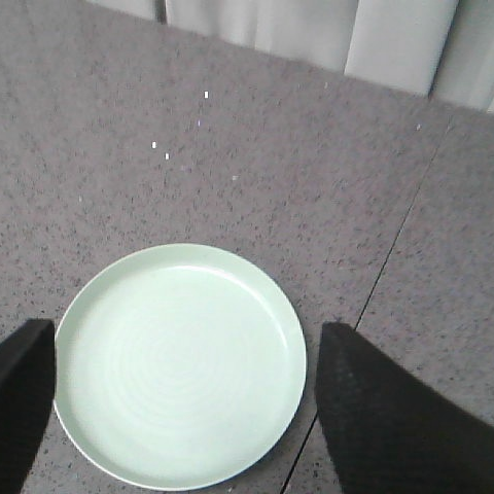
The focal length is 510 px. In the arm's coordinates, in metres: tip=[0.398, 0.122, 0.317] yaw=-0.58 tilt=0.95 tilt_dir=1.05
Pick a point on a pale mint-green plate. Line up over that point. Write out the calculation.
Pale mint-green plate: at (181, 349)
Where the gripper would land: (216, 491)
Gap right in the picture ≈ -0.025 m
Gap up in the picture ≈ 0.101 m
Picture right, in the arm's axes = (cos(yaw), sin(yaw)) = (cos(-0.58), sin(-0.58)) = (0.836, -0.548)
Picture up, in the arm's axes = (-sin(yaw), cos(yaw)) = (0.548, 0.836)
Move = gap right × picture right + gap up × picture up = -0.025 × (0.836, -0.548) + 0.101 × (0.548, 0.836) = (0.034, 0.098) m
Target = tip + move = (0.398, 0.122) + (0.034, 0.098) = (0.432, 0.220) m
Length of the move = √(0.034² + 0.098²) = 0.104 m
Lined up to begin with (within 0.02 m)? 0.104 ≥ 0.02, so no
